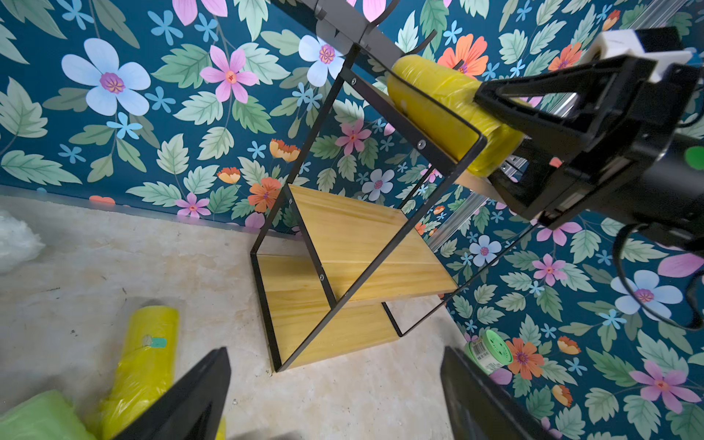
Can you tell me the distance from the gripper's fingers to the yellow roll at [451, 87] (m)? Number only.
0.21
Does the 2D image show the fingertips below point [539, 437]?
no
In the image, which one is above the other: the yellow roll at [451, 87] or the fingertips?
the yellow roll at [451, 87]
